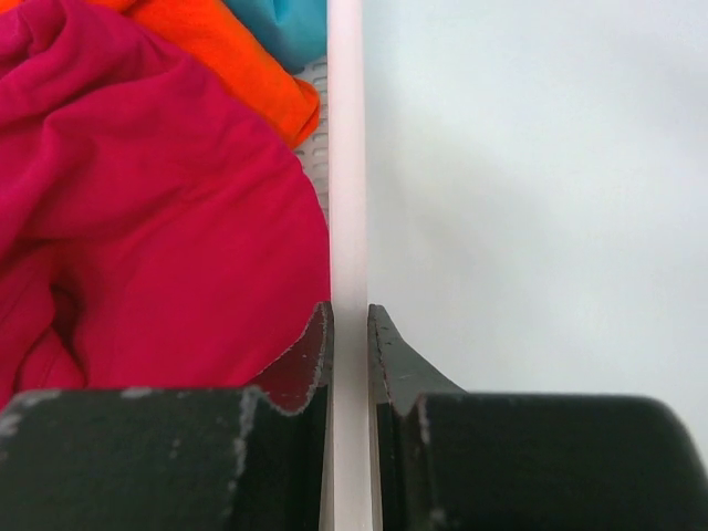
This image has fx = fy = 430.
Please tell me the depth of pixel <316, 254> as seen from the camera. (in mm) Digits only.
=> 184
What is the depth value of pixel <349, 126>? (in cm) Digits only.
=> 14.1
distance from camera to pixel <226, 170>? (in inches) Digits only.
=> 7.6
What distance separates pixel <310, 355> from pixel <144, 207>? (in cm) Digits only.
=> 12.9
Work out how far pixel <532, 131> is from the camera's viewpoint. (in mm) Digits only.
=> 240
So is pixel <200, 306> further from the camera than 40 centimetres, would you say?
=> nope
